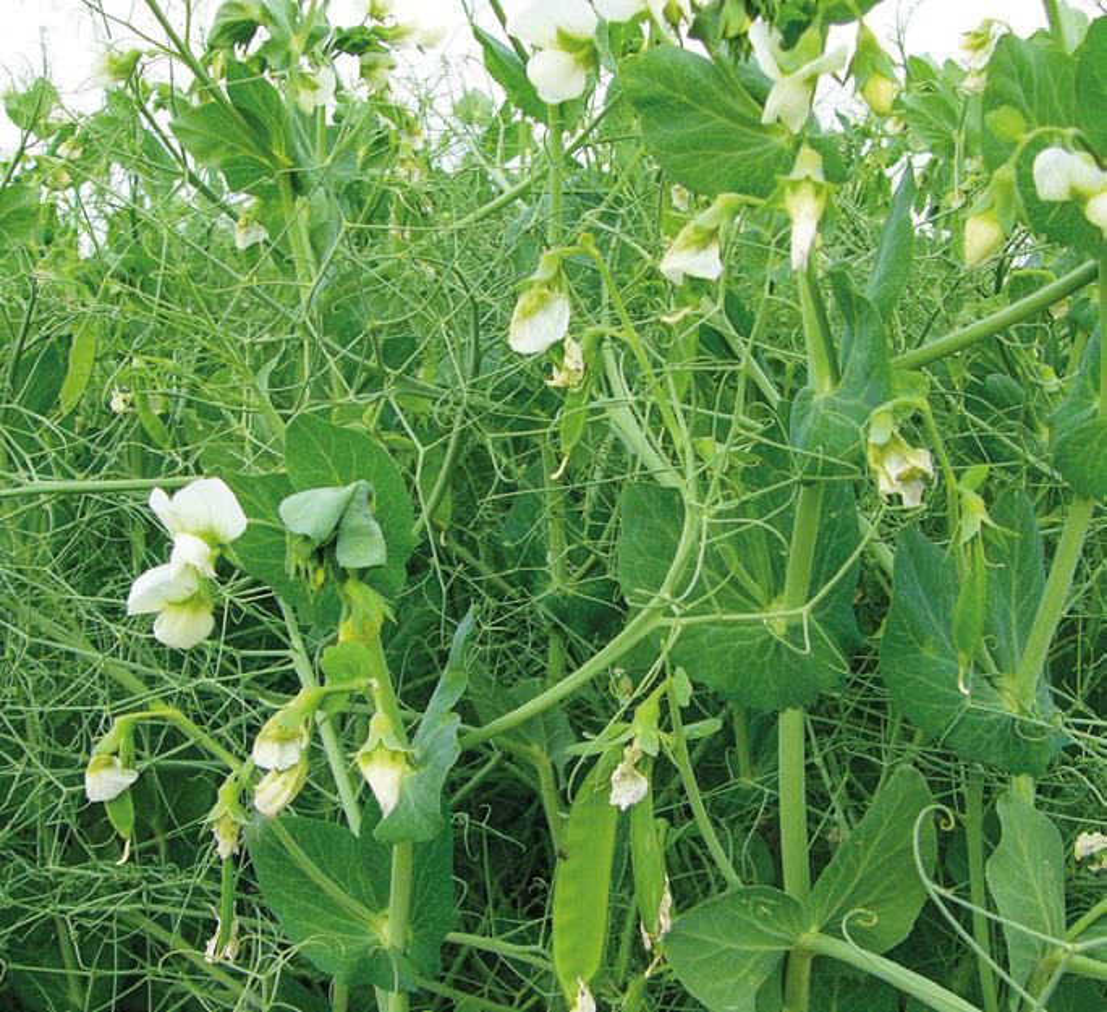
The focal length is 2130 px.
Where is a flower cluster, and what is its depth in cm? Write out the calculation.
Position in the image: (188, 561)
Opposite edges: (165, 645), (211, 478)
Size in the image = sqrt((211 - 165)^2 + (645 - 478)^2) = 173 px
Actual size: about 3.8 cm
Depth = focal length * actual size / size in the image = 2130 * 3.8 / 173 = 46.8 cm
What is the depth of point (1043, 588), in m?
0.531
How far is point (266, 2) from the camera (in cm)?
61.1
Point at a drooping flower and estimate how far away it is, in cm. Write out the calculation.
Position in the image: (805, 203)
Opposite edges: (800, 269), (808, 148)
Size in the image = sqrt((808 - 800)^2 + (269 - 148)^2) = 121 px
Actual size: about 2.6 cm
Depth = focal length * actual size / size in the image = 2130 * 2.6 / 121 = 45.8 cm
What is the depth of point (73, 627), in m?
0.622
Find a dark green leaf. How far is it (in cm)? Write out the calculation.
Position in the image: (1026, 883)
Opposite edges: (1022, 799), (1025, 983)
Size in the image = sqrt((1025 - 1022)^2 + (983 - 799)^2) = 184 px
Actual size: about 4.4 cm
Depth = focal length * actual size / size in the image = 2130 * 4.4 / 184 = 50.9 cm
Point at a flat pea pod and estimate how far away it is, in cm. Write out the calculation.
Position in the image: (583, 880)
Opposite edges: (570, 1003), (606, 753)
Size in the image = sqrt((606 - 570)^2 + (1003 - 753)^2) = 253 px
Actual size: about 6.0 cm
Depth = focal length * actual size / size in the image = 2130 * 6.0 / 253 = 50.5 cm
